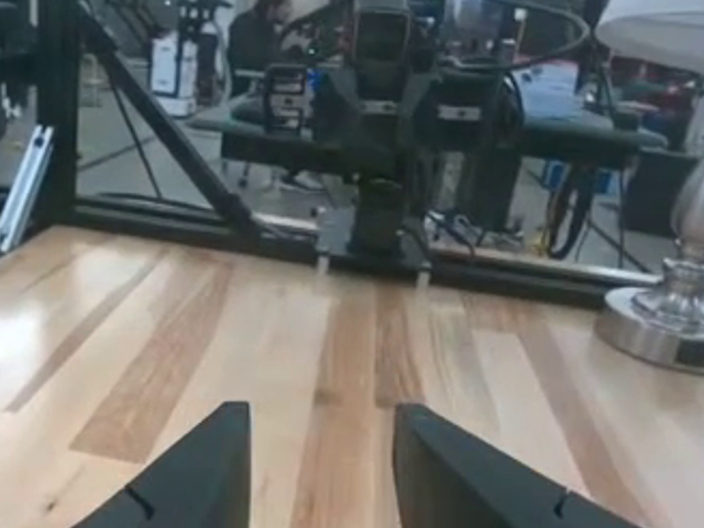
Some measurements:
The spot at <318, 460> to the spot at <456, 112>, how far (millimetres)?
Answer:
318 millimetres
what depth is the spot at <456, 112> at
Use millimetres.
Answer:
596 millimetres
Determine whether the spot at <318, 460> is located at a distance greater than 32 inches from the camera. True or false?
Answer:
False
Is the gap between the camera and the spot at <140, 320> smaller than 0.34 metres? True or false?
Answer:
False
